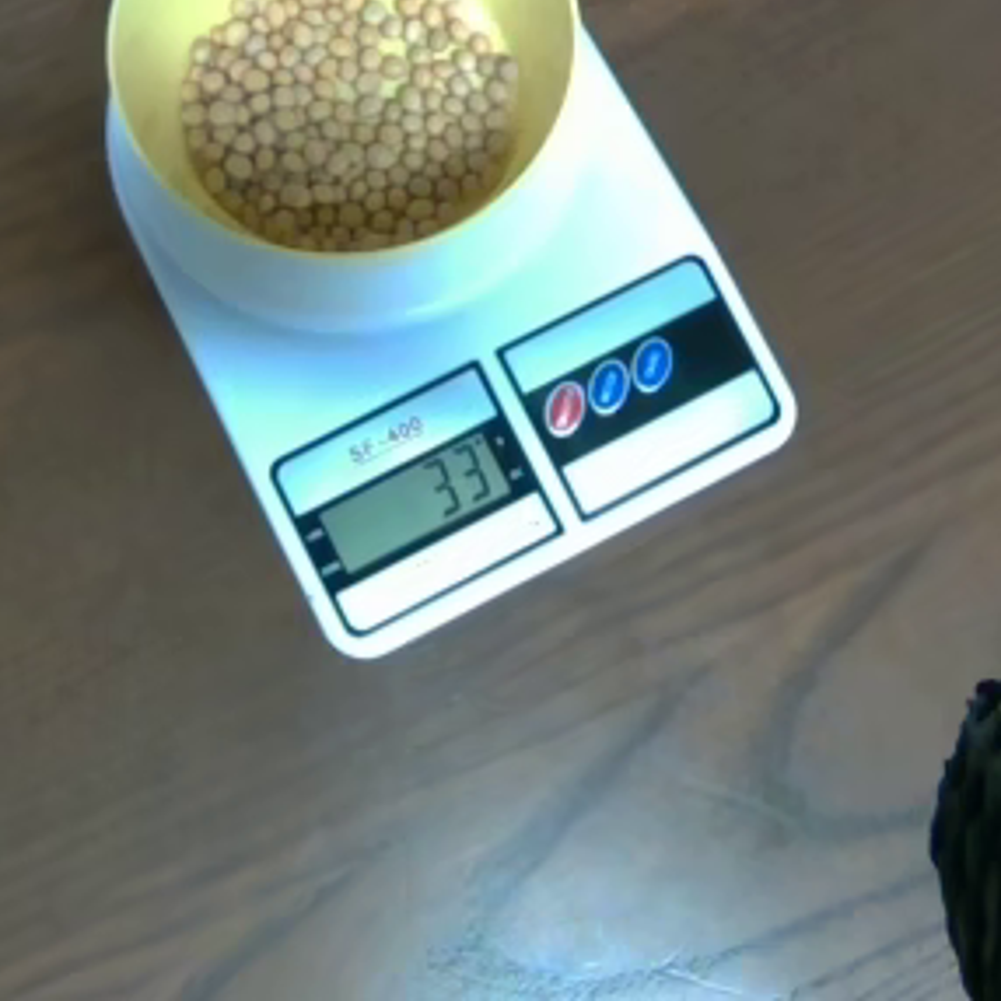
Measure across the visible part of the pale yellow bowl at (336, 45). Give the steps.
Real size ≈ 11.9 cm
Edge pixels: (110, 45), (575, 45)
Size in the image = 575 - 110 = 465 px
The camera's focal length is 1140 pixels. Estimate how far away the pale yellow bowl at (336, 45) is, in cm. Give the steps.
Distance = focal length · real size / size in the image = 1140 · 11.9 / 465 = 29.2 cm
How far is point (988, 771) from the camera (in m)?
0.089
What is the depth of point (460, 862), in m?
0.317
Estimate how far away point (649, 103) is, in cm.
37.0
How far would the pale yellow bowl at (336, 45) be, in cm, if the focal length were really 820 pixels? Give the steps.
Distance = focal length · real size / size in the image = 820 · 11.9 / 465 = 21.0 cm
